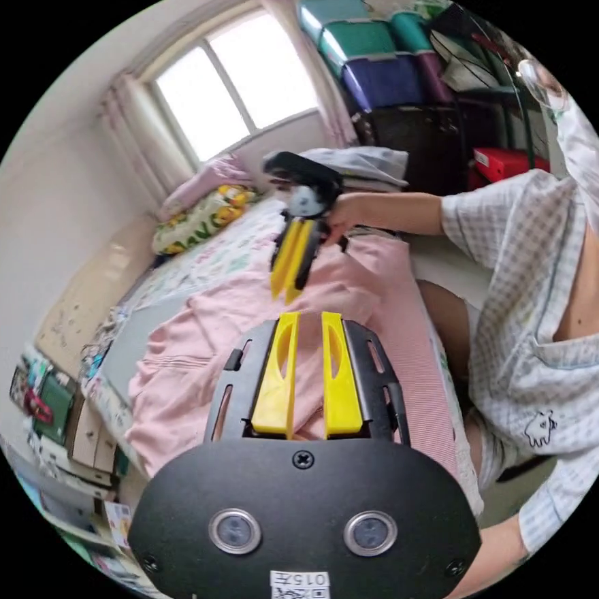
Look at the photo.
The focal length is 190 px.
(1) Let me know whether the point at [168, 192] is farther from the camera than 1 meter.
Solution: yep
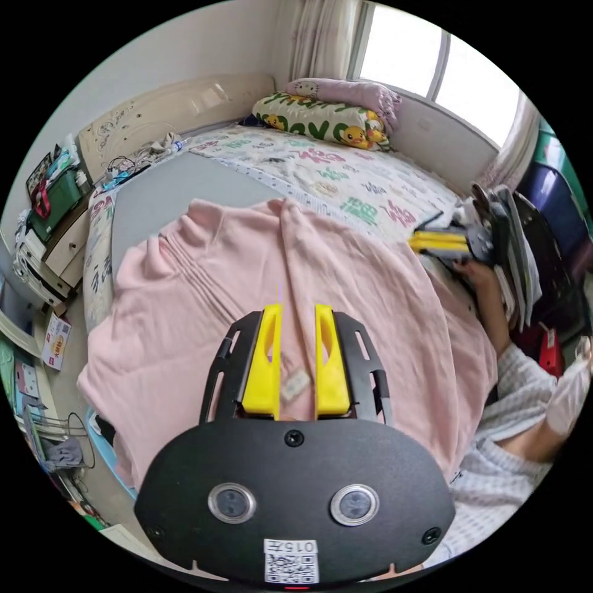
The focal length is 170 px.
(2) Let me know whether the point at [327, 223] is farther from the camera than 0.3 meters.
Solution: yep
